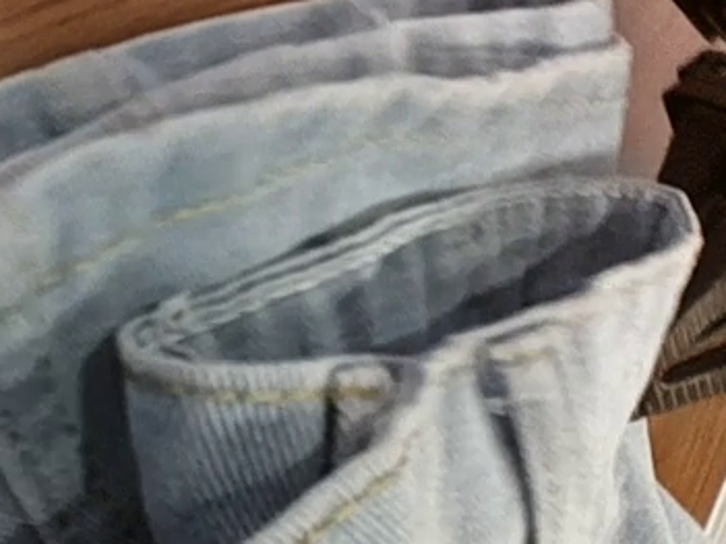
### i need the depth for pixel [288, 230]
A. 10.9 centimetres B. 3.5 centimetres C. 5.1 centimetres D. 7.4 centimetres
A. 10.9 centimetres

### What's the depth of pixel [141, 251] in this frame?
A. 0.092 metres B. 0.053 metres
A. 0.092 metres

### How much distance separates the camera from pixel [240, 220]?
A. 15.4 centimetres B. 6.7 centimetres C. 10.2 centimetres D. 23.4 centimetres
C. 10.2 centimetres

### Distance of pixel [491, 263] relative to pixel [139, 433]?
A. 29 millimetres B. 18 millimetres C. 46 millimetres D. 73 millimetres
D. 73 millimetres

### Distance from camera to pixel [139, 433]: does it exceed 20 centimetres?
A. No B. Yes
A. No

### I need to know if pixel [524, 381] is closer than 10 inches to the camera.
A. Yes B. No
A. Yes

